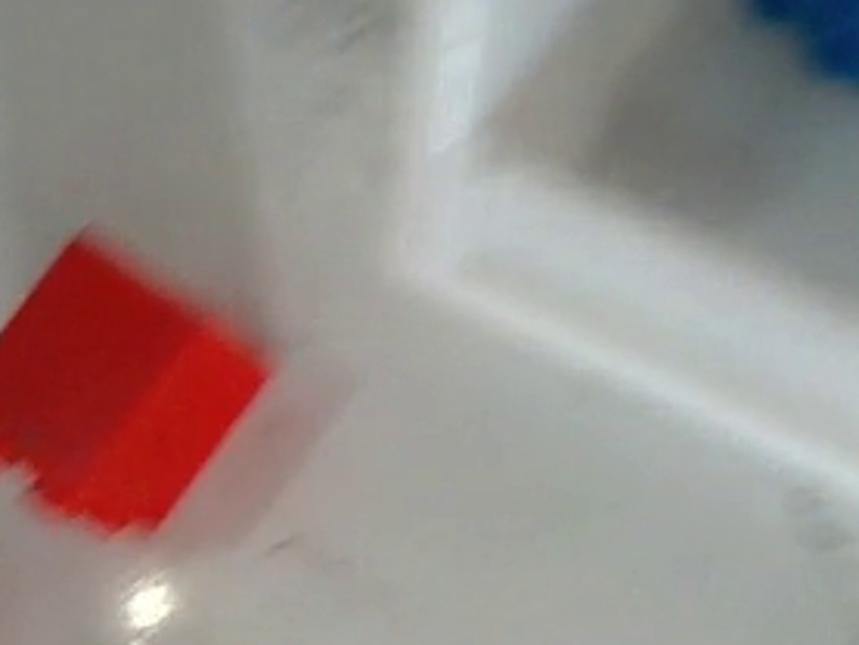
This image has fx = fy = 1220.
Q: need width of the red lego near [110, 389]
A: Roughly 41 mm
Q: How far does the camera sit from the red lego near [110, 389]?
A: Roughly 202 mm
